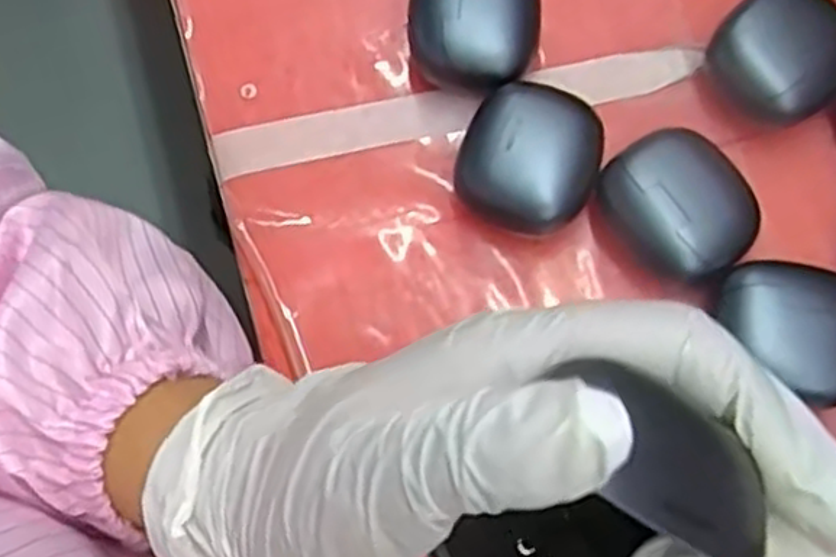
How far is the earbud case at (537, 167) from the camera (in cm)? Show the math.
Endpoints: (558, 88), (503, 227)
True size ≈ 5.6 cm
Size in the image = sqrt((558 - 503)^2 + (227 - 88)^2) = 149 px
Focal length ≈ 900 px
Distance from the camera = focal length * true size / size in the image = 900 * 5.6 / 149 = 33.8 cm
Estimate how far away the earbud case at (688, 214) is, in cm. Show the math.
Endpoints: (627, 146), (731, 266)
True size ≈ 5.9 cm
Size in the image = sqrt((731 - 627)^2 + (266 - 146)^2) = 159 px
Distance from the camera = focal length * true size / size in the image = 900 * 5.9 / 159 = 33.4 cm
